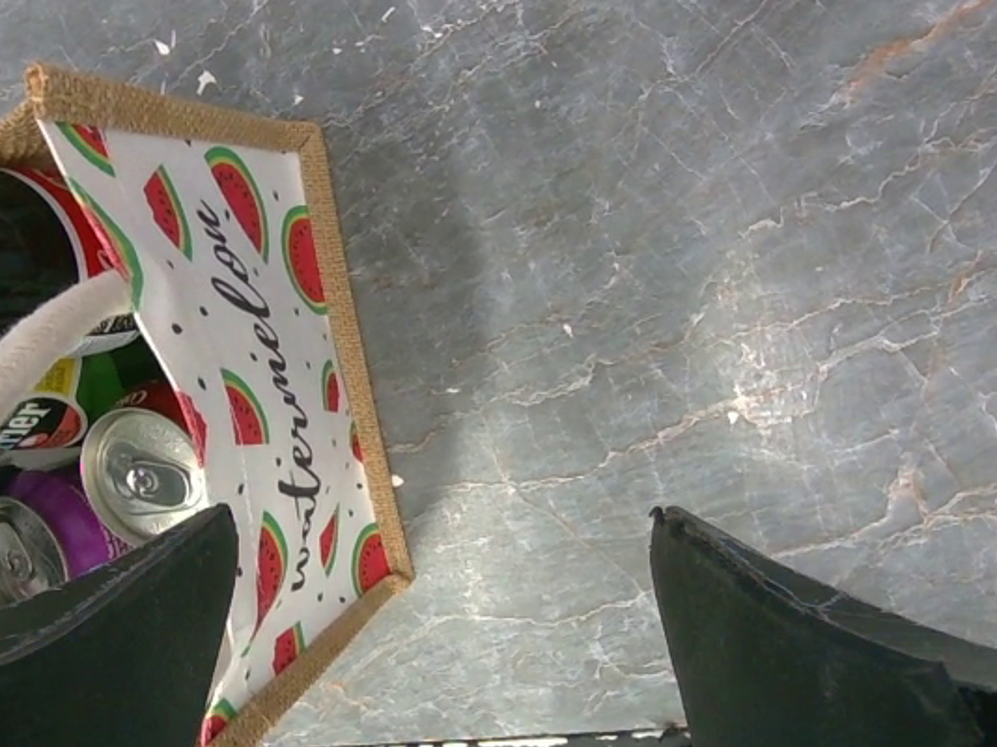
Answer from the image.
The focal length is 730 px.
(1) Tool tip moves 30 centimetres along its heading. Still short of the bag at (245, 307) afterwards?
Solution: no
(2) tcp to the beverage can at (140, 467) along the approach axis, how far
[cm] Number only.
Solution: 7.4
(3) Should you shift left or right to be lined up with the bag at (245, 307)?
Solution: left
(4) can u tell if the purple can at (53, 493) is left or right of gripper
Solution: left
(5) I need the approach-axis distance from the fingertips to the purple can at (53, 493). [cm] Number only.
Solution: 8.2
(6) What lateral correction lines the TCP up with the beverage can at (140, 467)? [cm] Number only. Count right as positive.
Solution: -10.5
